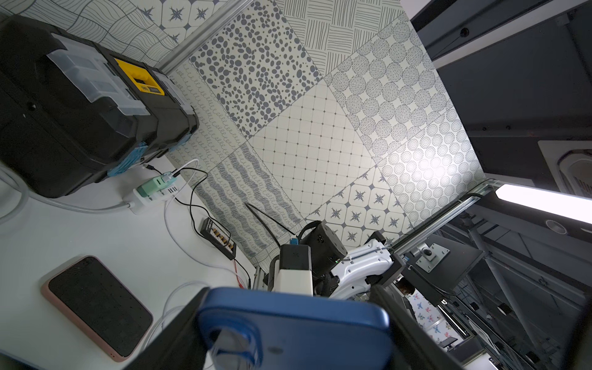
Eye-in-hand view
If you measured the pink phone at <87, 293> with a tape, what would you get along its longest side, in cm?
13.9cm
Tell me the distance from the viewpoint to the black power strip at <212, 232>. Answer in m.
0.638m
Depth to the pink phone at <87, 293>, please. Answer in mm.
283mm
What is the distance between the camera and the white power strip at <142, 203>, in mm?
441mm
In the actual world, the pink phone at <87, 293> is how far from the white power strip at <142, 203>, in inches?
7.5in
